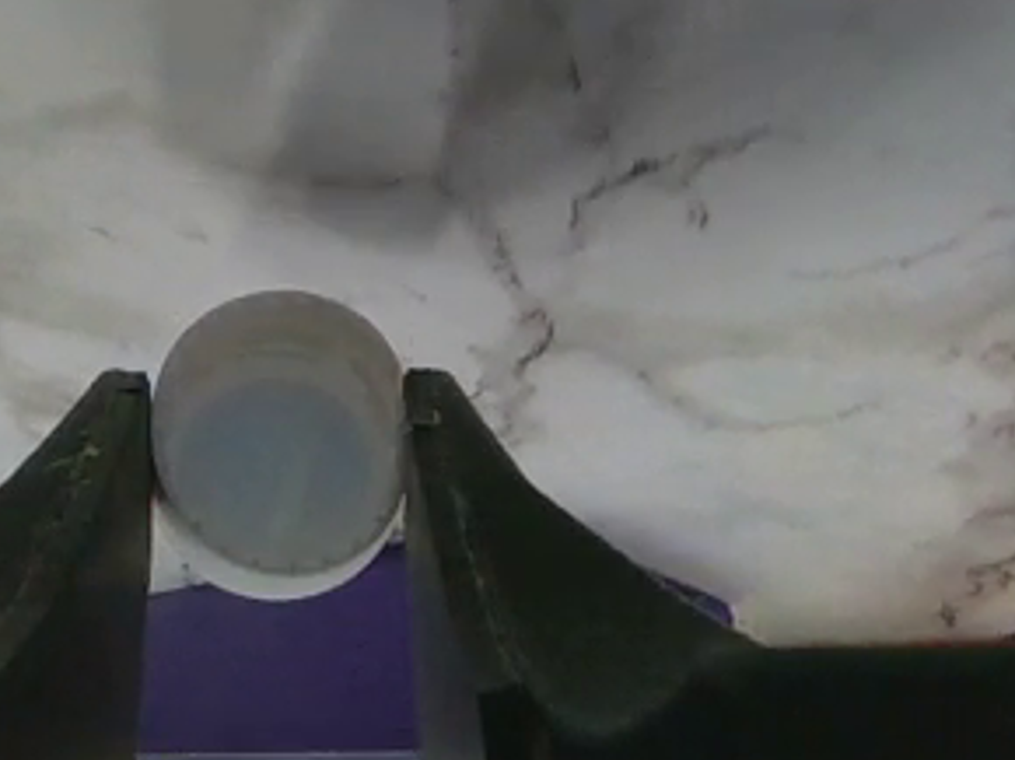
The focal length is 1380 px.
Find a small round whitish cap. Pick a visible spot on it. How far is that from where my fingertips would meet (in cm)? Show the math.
Where the fingertips would meet: at (282, 389), depth ≈ 14.9 cm
Small round whitish cap: at (278, 443), depth ≈ 14.4 cm
Ahead = object depth − fingertip depth = 14.4 − 14.9 = -0.5 cm
Right of the fingertips ≈ 0.0 cm
Down from the fingertips ≈ 0.5 cm
Total distance = √(ahead² + right² + down²) = √((-0.5)² + 0.0² + 0.5²) = 0.7 cm
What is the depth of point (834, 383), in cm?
17.2
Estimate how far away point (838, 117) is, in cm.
12.8
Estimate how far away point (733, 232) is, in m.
0.149
